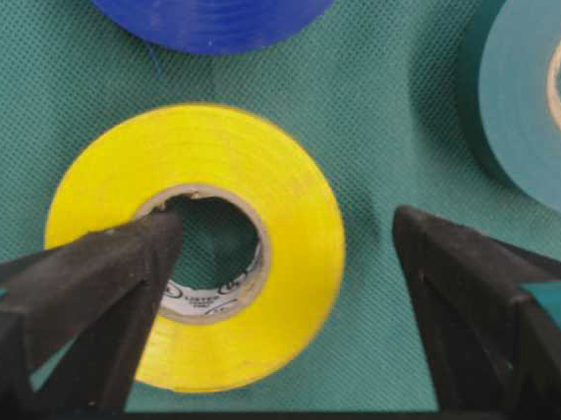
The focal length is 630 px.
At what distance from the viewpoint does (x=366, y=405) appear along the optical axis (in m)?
0.191

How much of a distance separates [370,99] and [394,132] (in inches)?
0.45

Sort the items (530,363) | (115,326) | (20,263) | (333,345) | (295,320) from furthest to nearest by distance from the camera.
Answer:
(333,345) → (295,320) → (115,326) → (20,263) → (530,363)

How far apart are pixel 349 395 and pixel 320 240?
0.058 meters

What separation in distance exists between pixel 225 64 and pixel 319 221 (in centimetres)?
4.8

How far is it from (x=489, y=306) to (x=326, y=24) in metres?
0.091

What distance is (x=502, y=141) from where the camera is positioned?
156mm

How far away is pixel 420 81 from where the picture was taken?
16.9cm

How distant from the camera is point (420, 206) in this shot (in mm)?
178

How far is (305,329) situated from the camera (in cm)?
16.3

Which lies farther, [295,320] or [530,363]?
[295,320]

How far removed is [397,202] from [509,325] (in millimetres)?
82

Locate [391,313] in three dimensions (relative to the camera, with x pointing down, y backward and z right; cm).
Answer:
(3.0, -18.4, 3.2)

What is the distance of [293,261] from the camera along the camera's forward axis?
15.9 centimetres

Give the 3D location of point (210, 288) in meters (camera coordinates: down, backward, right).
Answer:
(0.022, -0.177, -0.020)

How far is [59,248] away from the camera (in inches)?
4.82

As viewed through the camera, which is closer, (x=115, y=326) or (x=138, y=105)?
(x=115, y=326)

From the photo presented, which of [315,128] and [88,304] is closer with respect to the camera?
[88,304]

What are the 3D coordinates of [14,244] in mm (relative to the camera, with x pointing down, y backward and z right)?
(10, -171, -73)

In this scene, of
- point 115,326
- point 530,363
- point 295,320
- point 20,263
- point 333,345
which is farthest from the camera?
point 333,345

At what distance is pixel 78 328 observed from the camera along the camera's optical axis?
106 millimetres

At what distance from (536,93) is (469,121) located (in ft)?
0.059

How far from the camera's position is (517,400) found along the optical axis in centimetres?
9.6
